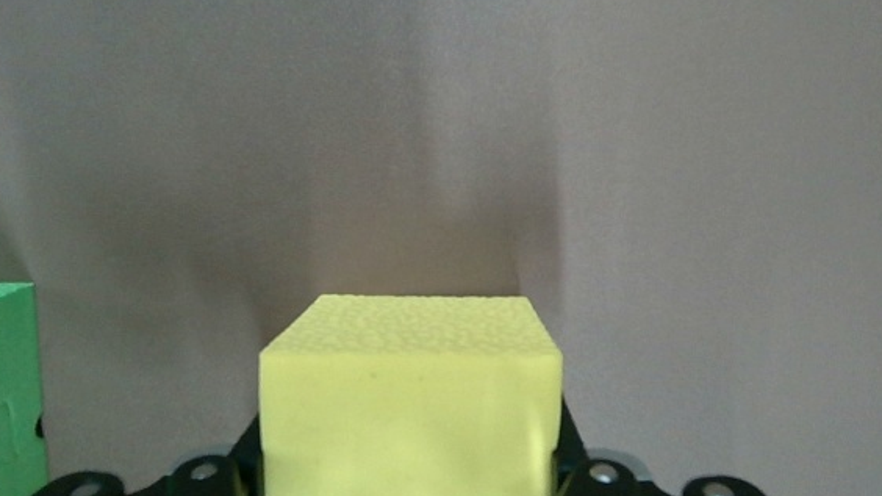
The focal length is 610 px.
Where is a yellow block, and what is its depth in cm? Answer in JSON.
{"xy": [412, 407], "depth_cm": 12.2}
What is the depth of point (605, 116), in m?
0.179
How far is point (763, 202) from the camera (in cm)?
18.8
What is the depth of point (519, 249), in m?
0.180
